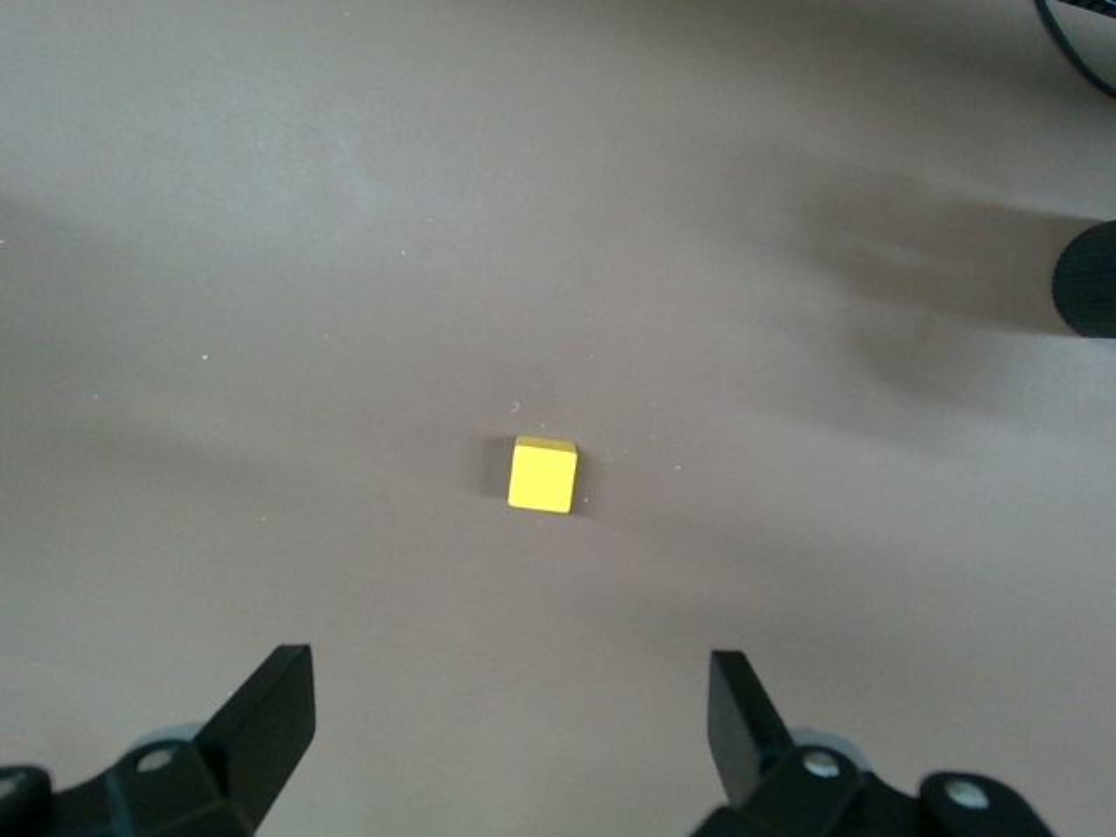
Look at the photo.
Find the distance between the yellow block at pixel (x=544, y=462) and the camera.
about 53.4 centimetres
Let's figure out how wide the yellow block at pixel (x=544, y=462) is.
about 5.1 centimetres
